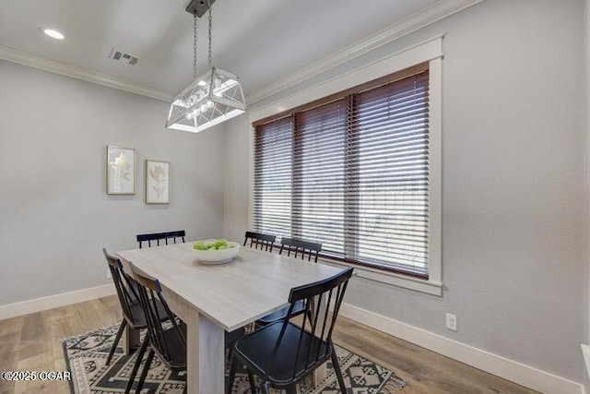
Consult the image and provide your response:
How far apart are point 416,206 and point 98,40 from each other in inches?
129

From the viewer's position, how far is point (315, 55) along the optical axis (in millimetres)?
2781

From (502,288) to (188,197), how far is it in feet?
12.4

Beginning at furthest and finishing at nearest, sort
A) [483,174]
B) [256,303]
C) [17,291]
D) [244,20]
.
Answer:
1. [17,291]
2. [244,20]
3. [483,174]
4. [256,303]

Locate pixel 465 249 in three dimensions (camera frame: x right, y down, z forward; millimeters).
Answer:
(1253, 387, 1936)

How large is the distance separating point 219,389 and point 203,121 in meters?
1.93

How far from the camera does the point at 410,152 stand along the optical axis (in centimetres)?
224

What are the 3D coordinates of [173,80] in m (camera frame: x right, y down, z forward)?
(-1.54, -1.47, 3.33)

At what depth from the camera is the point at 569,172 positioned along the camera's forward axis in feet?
5.13

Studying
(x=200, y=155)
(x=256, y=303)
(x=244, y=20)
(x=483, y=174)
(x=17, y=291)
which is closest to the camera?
(x=256, y=303)

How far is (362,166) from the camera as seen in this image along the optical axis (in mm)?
2566

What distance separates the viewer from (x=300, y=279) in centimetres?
161

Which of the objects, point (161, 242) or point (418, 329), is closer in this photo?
point (418, 329)

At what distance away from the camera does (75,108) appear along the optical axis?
9.98 ft

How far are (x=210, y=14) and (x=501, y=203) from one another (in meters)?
2.58

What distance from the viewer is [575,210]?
1.54 metres

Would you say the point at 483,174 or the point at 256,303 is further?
the point at 483,174

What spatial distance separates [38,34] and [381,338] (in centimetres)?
411

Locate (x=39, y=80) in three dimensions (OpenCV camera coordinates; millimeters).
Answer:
(-2755, -1251, 2830)

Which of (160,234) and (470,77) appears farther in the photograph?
(160,234)

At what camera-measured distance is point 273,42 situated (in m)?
2.54

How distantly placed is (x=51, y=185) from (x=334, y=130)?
315 cm

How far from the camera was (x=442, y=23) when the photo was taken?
6.75 feet
